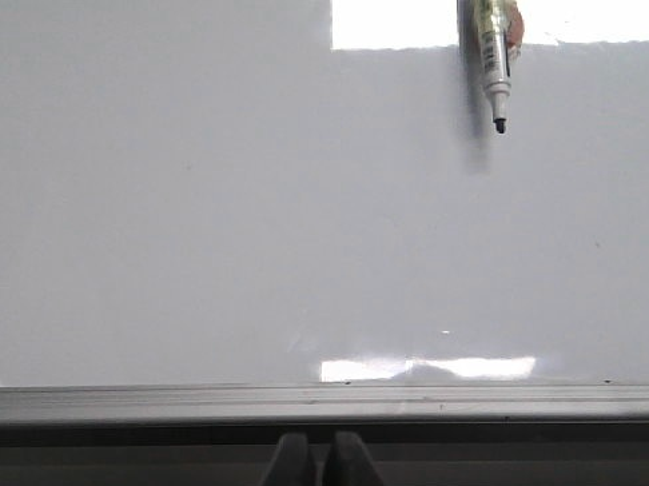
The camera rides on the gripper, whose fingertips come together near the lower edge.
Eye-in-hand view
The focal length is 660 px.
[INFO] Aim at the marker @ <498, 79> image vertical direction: Up.
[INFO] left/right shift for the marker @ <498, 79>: Right: 9.9 cm.
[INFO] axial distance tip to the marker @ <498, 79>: 27.1 cm.
